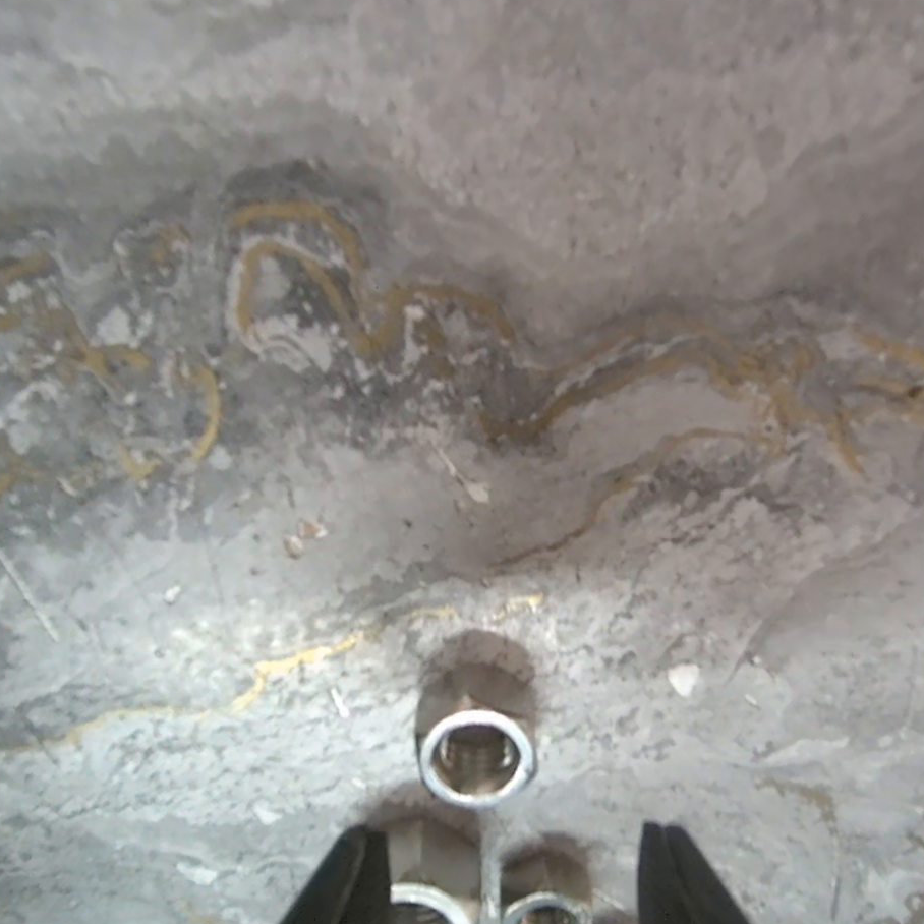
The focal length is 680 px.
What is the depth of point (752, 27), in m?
0.081
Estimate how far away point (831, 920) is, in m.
0.135
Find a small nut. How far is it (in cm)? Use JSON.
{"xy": [541, 881], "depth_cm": 12.3}
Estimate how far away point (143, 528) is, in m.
0.100
